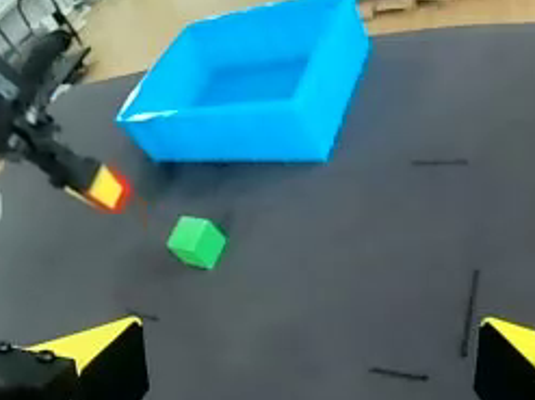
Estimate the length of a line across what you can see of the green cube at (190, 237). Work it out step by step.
True span ≈ 4.7 cm
Edge pixels: (171, 228), (222, 254)
Span in pixels = √((222 − 171)² + (254 − 228)²) = 57 px
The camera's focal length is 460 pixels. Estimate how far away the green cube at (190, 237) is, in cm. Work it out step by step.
Depth = focal length × true span / span in pixels = 460 × 4.7 / 57 = 37.9 cm
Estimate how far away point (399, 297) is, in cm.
28.6
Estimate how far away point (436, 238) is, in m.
0.304
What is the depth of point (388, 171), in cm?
35.9
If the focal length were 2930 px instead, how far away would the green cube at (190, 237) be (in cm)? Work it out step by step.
Depth = focal length × true span / span in pixels = 2930 × 4.7 / 57 = 241.6 cm
